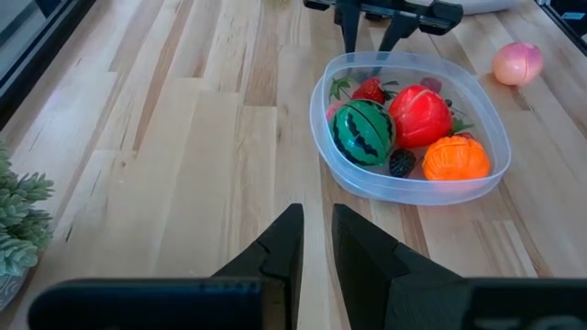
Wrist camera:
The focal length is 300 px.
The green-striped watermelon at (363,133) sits 0.237 m from the camera.
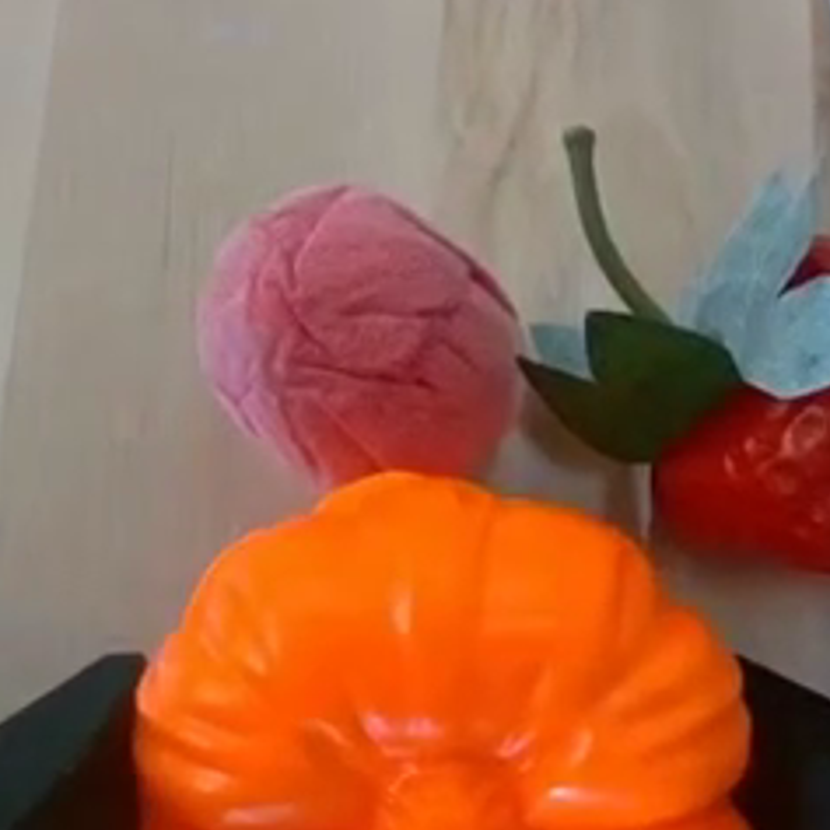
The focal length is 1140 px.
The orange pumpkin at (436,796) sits 0.086 m from the camera.
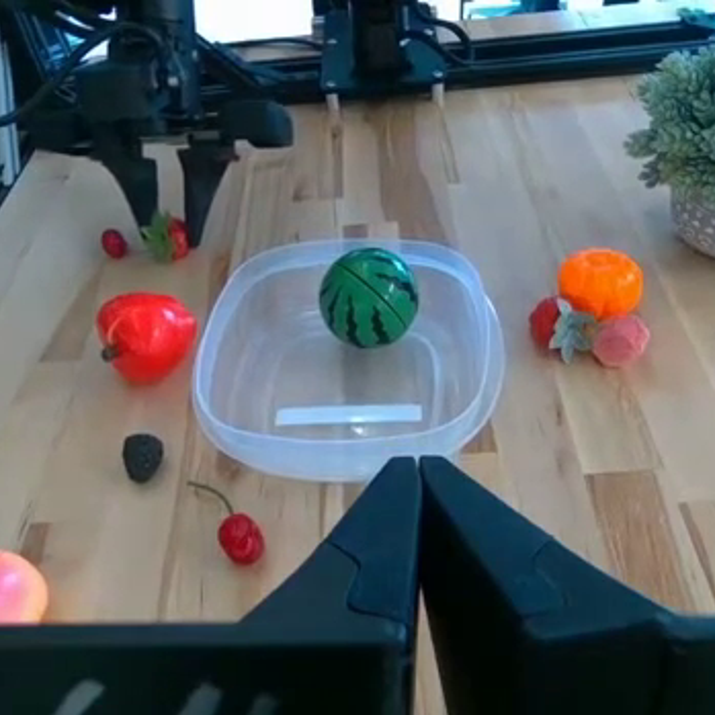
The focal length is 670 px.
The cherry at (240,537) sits 0.339 m from the camera.
